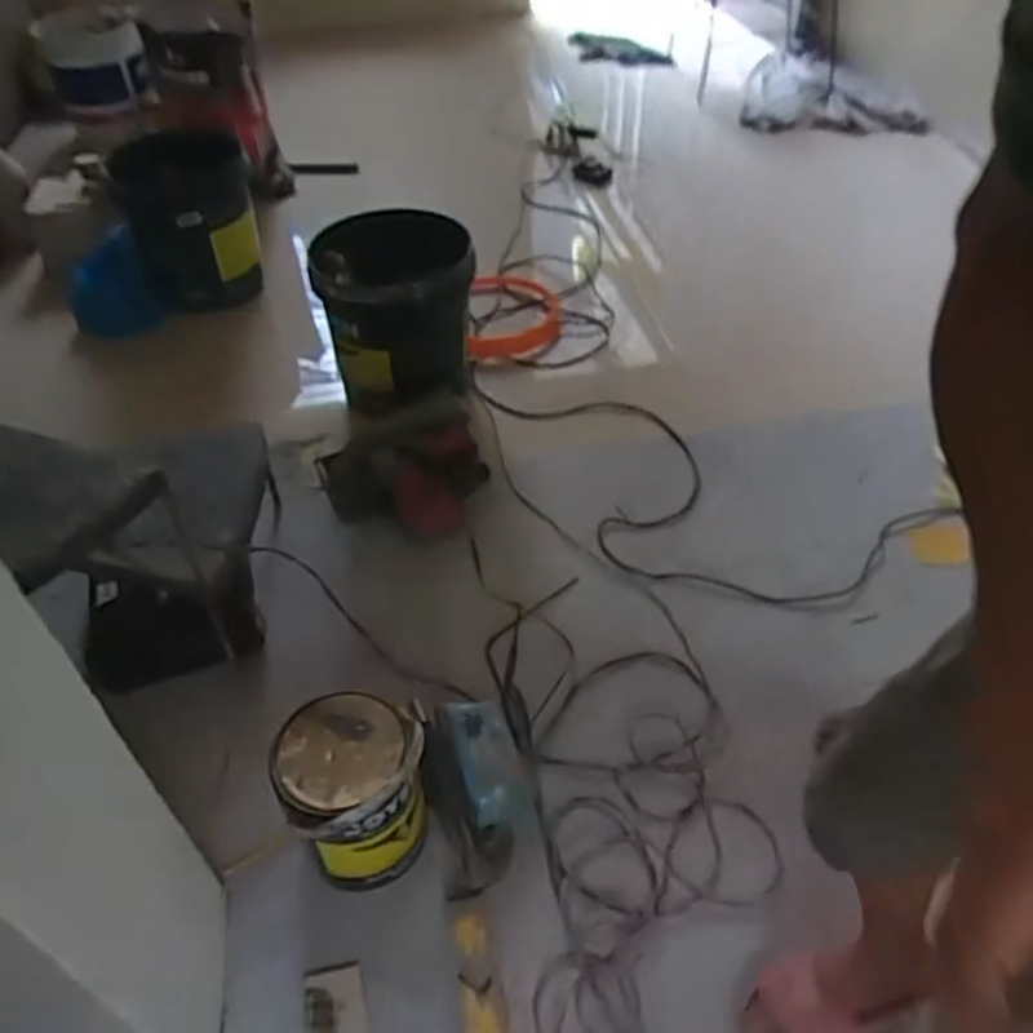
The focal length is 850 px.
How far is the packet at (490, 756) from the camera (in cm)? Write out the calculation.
Edges: (470, 702), (514, 825)
True span ≈ 18.0 cm
Apparent span = √((514 - 470)² + (825 - 702)²) = 131 px
Depth = focal length × true span / apparent span = 850 × 18.0 / 131 = 116.8 cm
